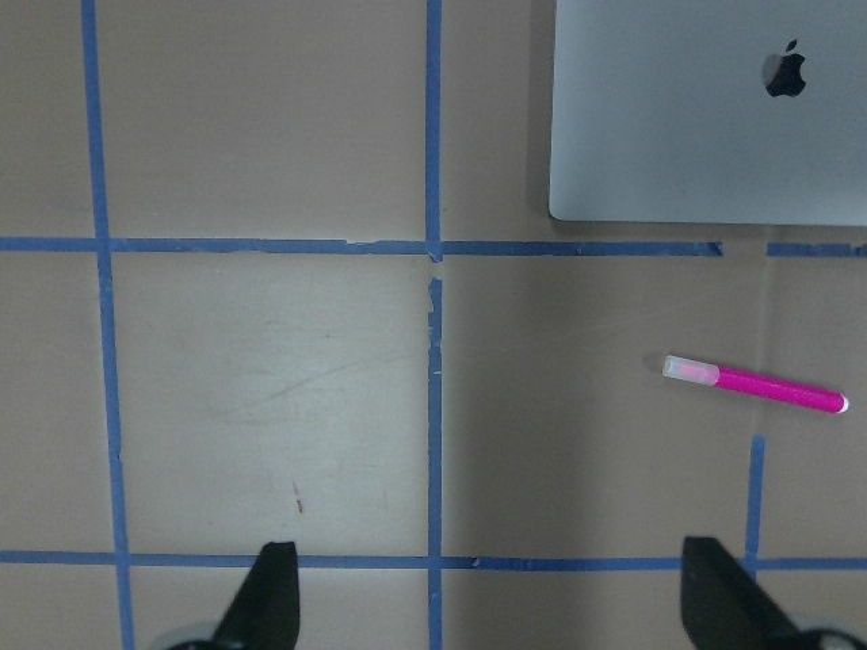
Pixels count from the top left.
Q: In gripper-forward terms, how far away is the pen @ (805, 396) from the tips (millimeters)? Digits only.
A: 317
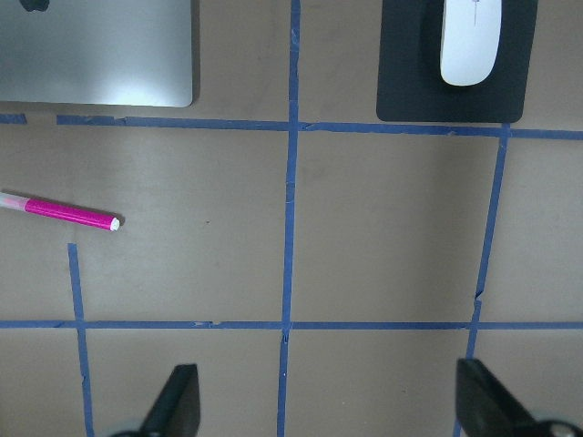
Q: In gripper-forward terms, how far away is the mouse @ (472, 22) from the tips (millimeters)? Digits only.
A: 283
